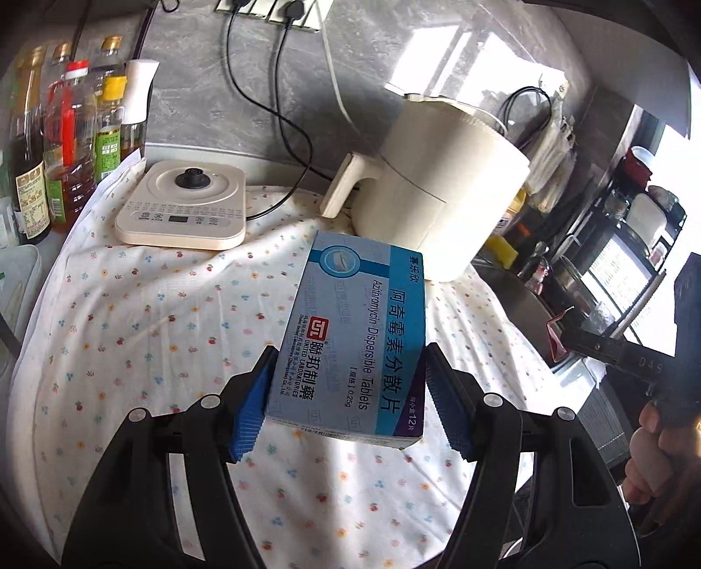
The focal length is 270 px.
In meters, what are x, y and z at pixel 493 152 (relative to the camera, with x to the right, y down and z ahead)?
(0.180, -0.160, 0.277)

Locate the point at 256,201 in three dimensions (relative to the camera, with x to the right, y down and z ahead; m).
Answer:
(-0.145, -0.122, 0.386)

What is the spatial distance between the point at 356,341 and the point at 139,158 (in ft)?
1.428

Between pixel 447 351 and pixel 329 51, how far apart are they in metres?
0.498

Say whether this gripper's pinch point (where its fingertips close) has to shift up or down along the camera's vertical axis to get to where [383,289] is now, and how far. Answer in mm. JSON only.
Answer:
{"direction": "up", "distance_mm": 30}

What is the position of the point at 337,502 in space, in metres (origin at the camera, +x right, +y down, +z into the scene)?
(-0.009, 0.158, 0.143)

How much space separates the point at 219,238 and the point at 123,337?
0.148 meters

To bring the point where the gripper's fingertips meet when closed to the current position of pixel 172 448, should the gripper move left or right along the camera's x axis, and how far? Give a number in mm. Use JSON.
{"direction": "left", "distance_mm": 54}

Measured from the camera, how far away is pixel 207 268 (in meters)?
0.254

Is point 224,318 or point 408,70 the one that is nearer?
point 224,318

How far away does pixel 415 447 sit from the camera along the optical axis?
0.670 feet

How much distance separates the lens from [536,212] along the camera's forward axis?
69.3 cm

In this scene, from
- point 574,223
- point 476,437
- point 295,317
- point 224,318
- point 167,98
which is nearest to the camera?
point 476,437

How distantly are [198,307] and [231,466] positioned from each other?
14.8 centimetres

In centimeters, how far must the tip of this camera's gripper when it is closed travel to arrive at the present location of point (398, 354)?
2.9

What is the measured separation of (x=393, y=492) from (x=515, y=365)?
27.1 cm

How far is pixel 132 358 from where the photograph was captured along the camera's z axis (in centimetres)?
15.8

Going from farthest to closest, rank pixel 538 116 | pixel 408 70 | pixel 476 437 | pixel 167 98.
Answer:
pixel 538 116
pixel 408 70
pixel 167 98
pixel 476 437

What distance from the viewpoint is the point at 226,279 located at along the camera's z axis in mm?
265

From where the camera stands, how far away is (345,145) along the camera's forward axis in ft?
1.551

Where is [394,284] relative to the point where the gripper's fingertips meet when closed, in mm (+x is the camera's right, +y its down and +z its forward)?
(23, -33, 5)

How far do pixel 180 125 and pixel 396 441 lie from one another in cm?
50.9

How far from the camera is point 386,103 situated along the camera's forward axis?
0.428 meters

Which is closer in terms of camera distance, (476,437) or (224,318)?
(476,437)

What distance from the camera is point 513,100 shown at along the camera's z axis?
1.509 feet

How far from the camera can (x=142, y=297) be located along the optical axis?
0.199 metres
